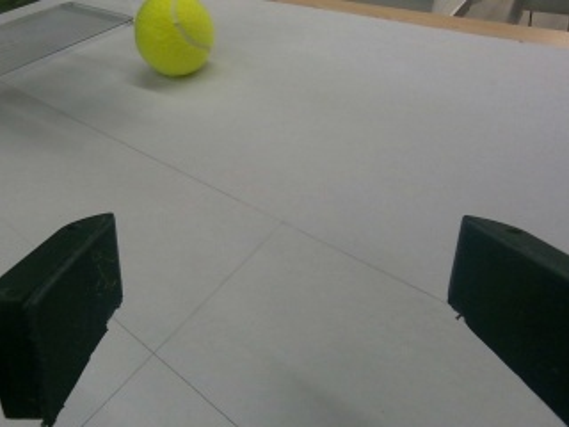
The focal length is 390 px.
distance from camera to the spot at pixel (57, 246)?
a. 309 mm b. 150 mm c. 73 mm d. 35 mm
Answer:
c. 73 mm
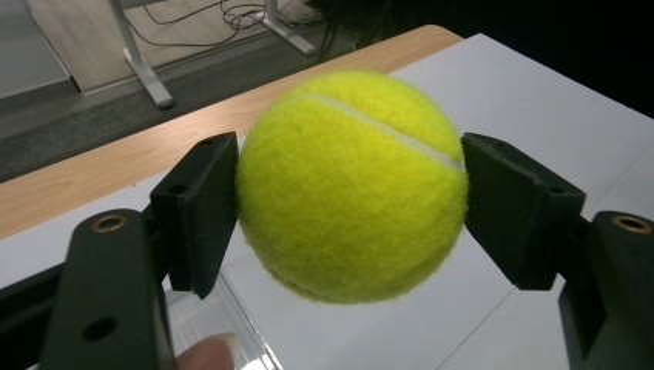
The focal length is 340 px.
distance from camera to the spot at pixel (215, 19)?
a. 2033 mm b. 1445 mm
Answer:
a. 2033 mm
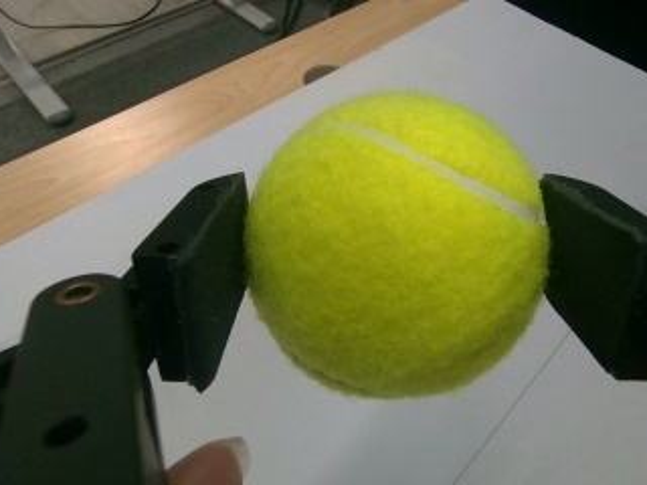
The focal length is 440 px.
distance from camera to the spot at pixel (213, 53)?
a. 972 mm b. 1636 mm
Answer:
b. 1636 mm
